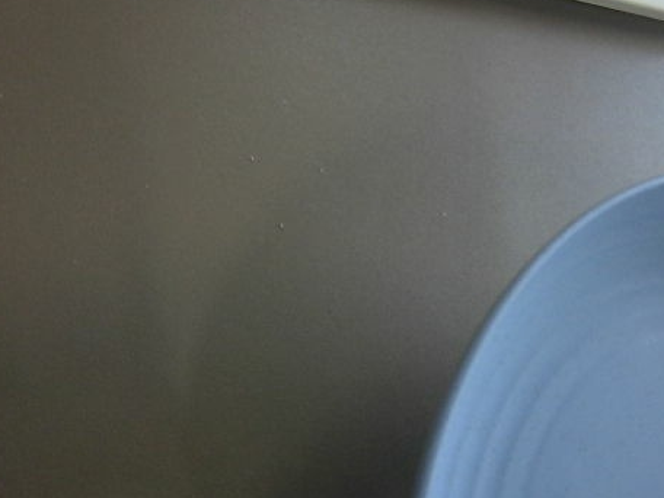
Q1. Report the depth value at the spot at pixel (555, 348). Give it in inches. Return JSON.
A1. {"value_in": 7}

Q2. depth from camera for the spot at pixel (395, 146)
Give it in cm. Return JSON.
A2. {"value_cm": 23}

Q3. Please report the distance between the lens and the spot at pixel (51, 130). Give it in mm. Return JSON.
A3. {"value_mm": 194}

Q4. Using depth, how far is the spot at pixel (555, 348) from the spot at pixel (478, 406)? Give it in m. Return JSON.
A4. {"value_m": 0.03}

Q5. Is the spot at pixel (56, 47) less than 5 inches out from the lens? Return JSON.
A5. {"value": false}

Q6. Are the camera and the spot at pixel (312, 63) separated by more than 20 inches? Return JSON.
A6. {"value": false}

